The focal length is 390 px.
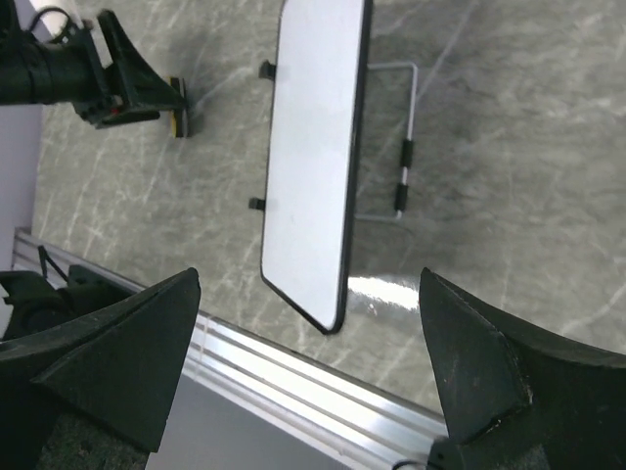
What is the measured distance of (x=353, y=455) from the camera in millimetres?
402

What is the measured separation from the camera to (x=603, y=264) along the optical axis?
0.298 metres

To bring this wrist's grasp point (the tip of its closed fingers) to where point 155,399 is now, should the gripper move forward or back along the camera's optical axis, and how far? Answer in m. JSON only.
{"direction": "back", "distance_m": 0.038}

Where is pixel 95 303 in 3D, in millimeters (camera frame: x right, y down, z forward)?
(-331, 102, 559)

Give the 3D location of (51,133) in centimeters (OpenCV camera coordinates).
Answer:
(-48.0, -17.7, 67.5)

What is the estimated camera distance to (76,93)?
39.7 cm

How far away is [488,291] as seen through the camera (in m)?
0.338

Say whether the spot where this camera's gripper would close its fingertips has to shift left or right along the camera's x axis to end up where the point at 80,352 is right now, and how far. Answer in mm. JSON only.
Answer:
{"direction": "left", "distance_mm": 44}

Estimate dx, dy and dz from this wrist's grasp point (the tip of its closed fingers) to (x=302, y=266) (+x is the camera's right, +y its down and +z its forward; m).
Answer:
(-0.009, 0.008, 0.148)

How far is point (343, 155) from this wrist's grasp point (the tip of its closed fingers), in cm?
11.4

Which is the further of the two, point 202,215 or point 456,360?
point 202,215

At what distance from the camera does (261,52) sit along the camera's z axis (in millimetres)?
452

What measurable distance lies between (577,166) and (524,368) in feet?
0.980

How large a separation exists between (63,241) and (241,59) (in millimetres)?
463

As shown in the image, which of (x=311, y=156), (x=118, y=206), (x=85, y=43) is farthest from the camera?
(x=118, y=206)

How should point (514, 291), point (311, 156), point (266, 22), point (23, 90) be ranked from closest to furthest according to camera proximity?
point (311, 156) → point (514, 291) → point (23, 90) → point (266, 22)

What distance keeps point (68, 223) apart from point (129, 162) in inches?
7.52

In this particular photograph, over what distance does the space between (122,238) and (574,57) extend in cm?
59.7

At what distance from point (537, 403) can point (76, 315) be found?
0.602m

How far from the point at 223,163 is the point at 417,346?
12.33 inches

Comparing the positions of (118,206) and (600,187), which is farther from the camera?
(118,206)

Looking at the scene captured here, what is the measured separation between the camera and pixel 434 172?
359mm

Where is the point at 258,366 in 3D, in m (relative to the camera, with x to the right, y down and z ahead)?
(-0.075, 0.160, 0.461)

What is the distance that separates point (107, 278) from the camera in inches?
23.57

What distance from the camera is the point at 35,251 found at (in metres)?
0.703

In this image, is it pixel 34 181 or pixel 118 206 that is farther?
pixel 34 181

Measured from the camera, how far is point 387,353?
384mm
